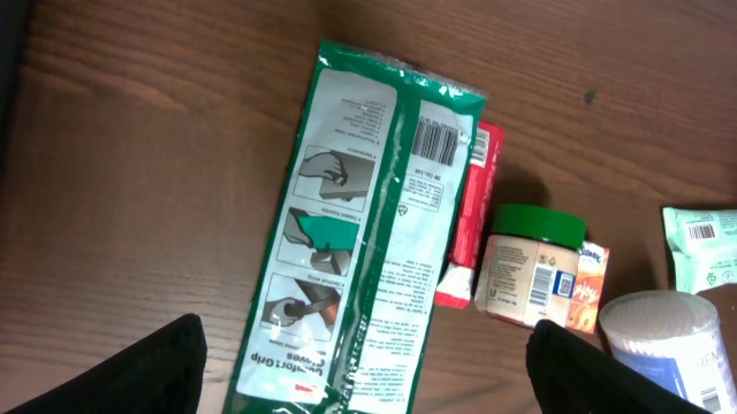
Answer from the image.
**Question:** Confirm or deny: the barcode seen at column 435, row 136 is wider than 7cm. (Y/N)
**Answer:** N

**Question:** If I'm looking through this camera, how far away is the packet seen at column 334, row 345? Reply in plain English.
**Answer:** Looks like 26.4cm.

**Question:** What's the range from the camera to the barcode seen at column 435, row 136? Reply in plain English.
**Answer:** Estimated at 29.0cm.

